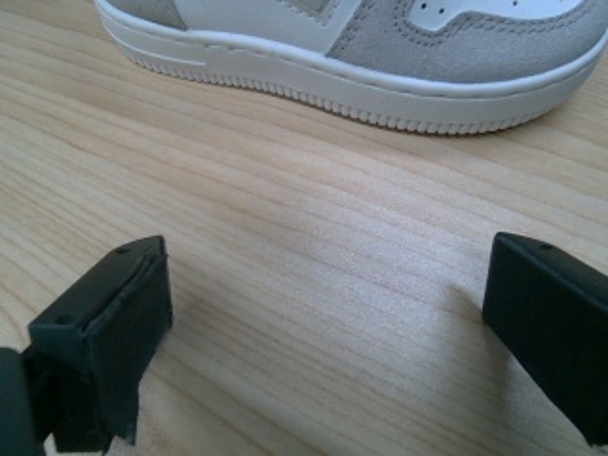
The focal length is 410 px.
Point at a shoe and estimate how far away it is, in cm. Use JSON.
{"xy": [455, 67], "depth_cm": 11.3}
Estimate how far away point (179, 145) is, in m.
0.132
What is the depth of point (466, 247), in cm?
11.5
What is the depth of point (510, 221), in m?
0.120
